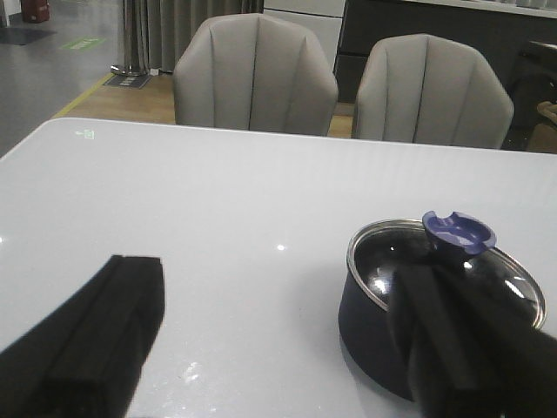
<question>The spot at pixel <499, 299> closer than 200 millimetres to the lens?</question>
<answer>no</answer>
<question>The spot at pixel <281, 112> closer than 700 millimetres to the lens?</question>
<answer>no</answer>
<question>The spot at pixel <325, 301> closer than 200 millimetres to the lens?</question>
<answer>no</answer>
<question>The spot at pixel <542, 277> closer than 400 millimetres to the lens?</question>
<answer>no</answer>
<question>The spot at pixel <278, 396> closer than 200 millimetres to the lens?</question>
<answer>no</answer>
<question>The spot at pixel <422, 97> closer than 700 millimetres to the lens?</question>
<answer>no</answer>
